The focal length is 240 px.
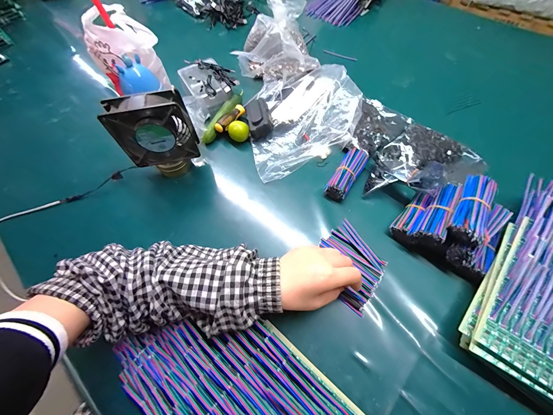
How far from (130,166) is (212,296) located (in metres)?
0.350

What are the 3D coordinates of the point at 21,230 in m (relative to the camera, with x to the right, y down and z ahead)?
(-0.472, 0.043, 0.442)

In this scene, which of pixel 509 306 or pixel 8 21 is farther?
pixel 8 21

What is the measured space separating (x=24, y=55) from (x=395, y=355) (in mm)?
1277

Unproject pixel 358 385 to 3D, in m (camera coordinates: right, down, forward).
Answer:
(0.104, 0.227, 0.303)

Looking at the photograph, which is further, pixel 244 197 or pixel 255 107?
pixel 255 107

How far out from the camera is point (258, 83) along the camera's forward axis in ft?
2.122

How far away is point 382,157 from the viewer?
1.503ft

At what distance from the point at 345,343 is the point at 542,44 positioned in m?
0.903

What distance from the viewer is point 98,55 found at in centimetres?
46.8

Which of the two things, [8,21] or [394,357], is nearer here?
[394,357]

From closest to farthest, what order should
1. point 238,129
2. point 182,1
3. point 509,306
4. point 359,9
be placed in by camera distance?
1. point 509,306
2. point 238,129
3. point 359,9
4. point 182,1

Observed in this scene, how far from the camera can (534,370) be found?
10.47 inches

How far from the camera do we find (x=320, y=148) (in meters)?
0.487

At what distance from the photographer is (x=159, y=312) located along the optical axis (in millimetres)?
272

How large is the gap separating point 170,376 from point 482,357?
1.237 ft

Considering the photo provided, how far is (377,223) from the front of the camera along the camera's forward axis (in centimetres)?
41.6

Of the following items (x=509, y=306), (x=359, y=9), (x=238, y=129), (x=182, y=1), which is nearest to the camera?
(x=509, y=306)

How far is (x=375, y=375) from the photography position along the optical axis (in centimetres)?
30.7

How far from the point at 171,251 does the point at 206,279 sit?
68 mm

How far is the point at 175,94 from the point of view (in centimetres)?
38.5

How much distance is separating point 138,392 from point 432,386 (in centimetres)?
36.3

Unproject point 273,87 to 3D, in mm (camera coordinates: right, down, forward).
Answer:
(-8, -297, 592)
